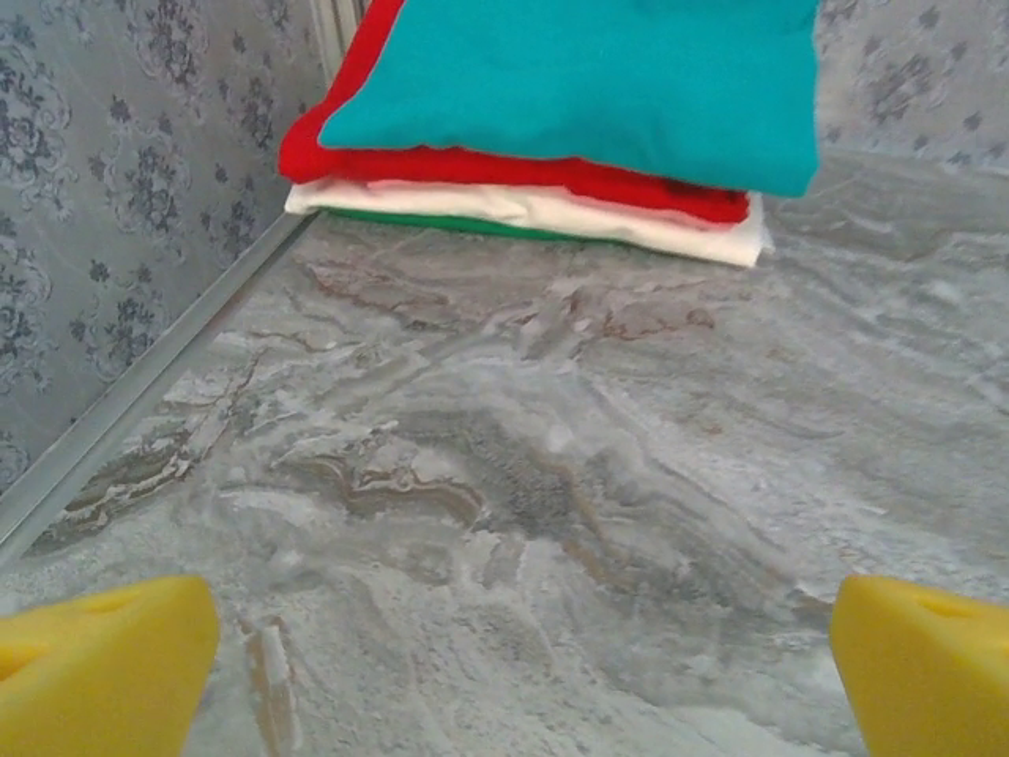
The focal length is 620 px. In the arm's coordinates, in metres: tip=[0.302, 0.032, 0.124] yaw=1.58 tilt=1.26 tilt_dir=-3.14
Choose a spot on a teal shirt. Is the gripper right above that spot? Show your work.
Teal shirt: pixel (584, 81)
Where the gripper would land: below the image
Gap right in the image ≈ 0.030 m
Gap up in the image ≈ 0.262 m
Image right, in the arm's axes = (cos(yaw), sin(yaw)) = (cos(1.58), sin(1.58)) = (-0.009, 1.000)
Image up, in the arm's axes = (-sin(yaw), cos(yaw)) = (-1.000, -0.009)
Move = gap right · image right + gap up · image up = 0.030 · (-0.009, 1.000) + 0.262 · (-1.000, -0.009) = (-0.262, 0.028) m
New position = tip + move = (0.302, 0.032) + (-0.262, 0.028) = (0.040, 0.060) m
Length of the move = √((-0.262)² + 0.028²) = 0.263 m
Lined up (within 0.02 m)? 0.263 ≥ 0.02, so no
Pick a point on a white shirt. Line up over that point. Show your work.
White shirt: pixel (536, 213)
Where the gripper would land: below the image
Gap right in the image ≈ 0.010 m
Gap up in the image ≈ 0.273 m
Image right, in the arm's axes = (cos(yaw), sin(yaw)) = (cos(1.58), sin(1.58)) = (-0.009, 1.000)
Image up, in the arm's axes = (-sin(yaw), cos(yaw)) = (-1.000, -0.009)
Move = gap right · image right + gap up · image up = 0.010 · (-0.009, 1.000) + 0.273 · (-1.000, -0.009) = (-0.273, 0.008) m
New position = tip + move = (0.302, 0.032) + (-0.273, 0.008) = (0.029, 0.040) m
Length of the move = √((-0.273)² + 0.008²) = 0.273 m
Lined up before moving (within 0.02 m)? 0.273 ≥ 0.02, so no
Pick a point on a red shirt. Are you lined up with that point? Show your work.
Red shirt: pixel (475, 163)
Where the gripper would land: below the image
Gap right in the image ≈ -0.023 m
Gap up in the image ≈ 0.275 m
Image right, in the arm's axes = (cos(yaw), sin(yaw)) = (cos(1.58), sin(1.58)) = (-0.009, 1.000)
Image up, in the arm's axes = (-sin(yaw), cos(yaw)) = (-1.000, -0.009)
Move = gap right · image right + gap up · image up = -0.023 · (-0.009, 1.000) + 0.275 · (-1.000, -0.009) = (-0.275, -0.025) m
New position = tip + move = (0.302, 0.032) + (-0.275, -0.025) = (0.027, 0.007) m
Length of the move = √((-0.275)² + (-0.025)²) = 0.276 m
Lined up (within 0.02 m)? 0.276 ≥ 0.02, so no
